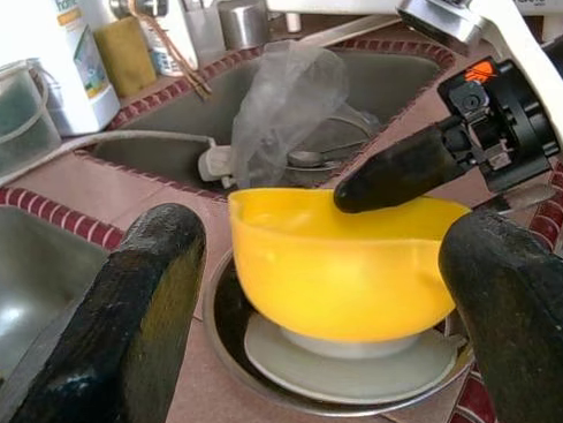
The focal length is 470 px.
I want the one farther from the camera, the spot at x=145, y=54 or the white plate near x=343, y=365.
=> spot at x=145, y=54
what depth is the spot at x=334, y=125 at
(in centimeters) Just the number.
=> 71.2
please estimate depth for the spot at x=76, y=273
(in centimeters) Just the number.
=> 43.6
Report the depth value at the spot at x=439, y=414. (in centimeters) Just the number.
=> 21.5
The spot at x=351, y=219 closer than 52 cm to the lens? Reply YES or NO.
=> YES.
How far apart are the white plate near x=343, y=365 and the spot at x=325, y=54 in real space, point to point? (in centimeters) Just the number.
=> 52.9
